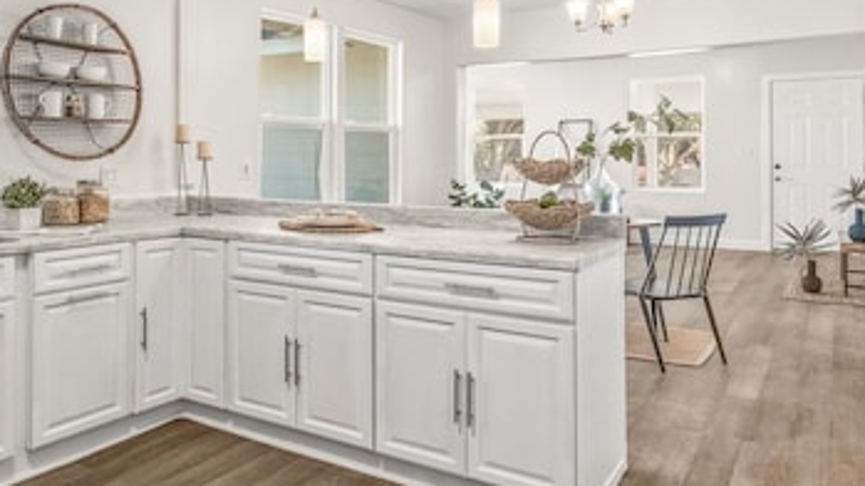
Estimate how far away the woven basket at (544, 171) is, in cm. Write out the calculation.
Opposite edges: (513, 166), (583, 167)
Physical span ≈ 27.0 cm
Span in pixels = √((583 − 513)² + (167 − 166)²) = 70 px
Focal length ≈ 770 px
Distance from the camera = focal length × physical span / span in pixels = 770 × 27.0 / 70 = 297.0 cm
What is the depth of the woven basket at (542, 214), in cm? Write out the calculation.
Opposite edges: (507, 212), (590, 212)
Physical span ≈ 31.4 cm
Span in pixels = 590 − 507 = 83 px
Distance from the camera = focal length × physical span / span in pixels = 770 × 31.4 / 83 = 291.3 cm
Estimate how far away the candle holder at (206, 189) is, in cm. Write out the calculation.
Opposite edges: (207, 156), (207, 215)
Physical span ≈ 34.7 cm
Span in pixels = 215 − 156 = 59 px
Distance from the camera = focal length × physical span / span in pixels = 770 × 34.7 / 59 = 452.9 cm
